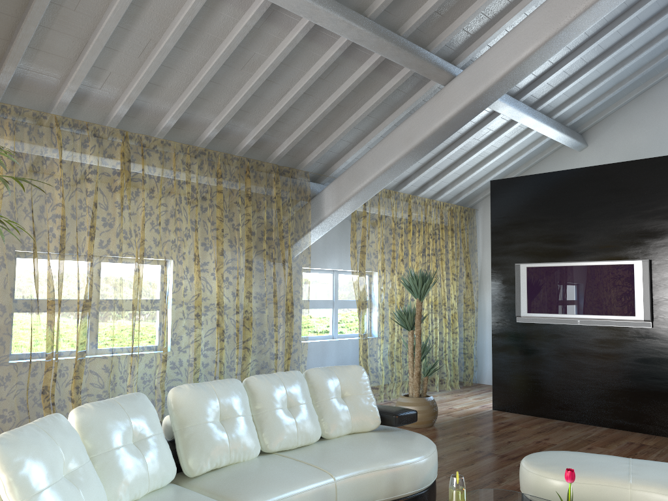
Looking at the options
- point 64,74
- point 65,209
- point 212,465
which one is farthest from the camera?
point 65,209

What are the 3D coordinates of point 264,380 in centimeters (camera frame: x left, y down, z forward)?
(39, 74, 328)

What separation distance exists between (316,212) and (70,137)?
5278 mm

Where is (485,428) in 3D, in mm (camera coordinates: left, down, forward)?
(-1447, 1710, 5545)

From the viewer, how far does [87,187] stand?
27.3 ft

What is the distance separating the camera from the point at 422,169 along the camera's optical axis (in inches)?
283

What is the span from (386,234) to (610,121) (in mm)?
6788

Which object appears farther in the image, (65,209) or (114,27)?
(65,209)

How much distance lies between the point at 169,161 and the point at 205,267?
196 centimetres

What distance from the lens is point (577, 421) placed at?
583cm

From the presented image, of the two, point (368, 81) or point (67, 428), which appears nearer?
point (67, 428)

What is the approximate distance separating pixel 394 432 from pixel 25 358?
285 inches

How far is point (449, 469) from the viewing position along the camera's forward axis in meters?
4.23

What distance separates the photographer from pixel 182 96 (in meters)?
4.70

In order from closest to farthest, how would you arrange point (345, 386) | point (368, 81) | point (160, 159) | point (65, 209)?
1. point (345, 386)
2. point (368, 81)
3. point (65, 209)
4. point (160, 159)

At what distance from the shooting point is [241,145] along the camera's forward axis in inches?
218

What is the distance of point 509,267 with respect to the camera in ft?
21.2

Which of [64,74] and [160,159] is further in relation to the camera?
[160,159]

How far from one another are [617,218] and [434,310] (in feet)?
47.0

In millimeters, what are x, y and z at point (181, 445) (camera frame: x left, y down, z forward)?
(731, 930, 2763)

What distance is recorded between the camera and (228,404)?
300 cm

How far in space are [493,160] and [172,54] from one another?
460cm

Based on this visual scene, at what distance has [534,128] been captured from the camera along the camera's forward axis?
21.8 ft
